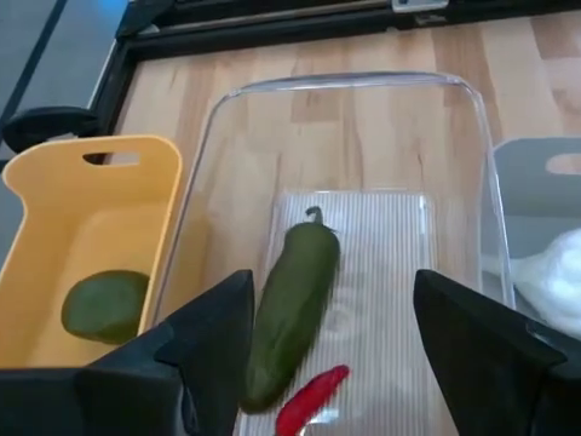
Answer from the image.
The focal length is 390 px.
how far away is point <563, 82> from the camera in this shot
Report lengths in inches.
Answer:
12.4 in.
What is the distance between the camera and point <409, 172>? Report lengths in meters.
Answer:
0.305 m.
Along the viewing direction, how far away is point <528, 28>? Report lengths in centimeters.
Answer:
34.9 cm.
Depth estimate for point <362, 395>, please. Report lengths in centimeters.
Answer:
23.9 cm.
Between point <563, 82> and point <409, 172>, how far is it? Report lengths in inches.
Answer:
6.0 in.
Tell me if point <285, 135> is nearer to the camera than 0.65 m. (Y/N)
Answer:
Y.
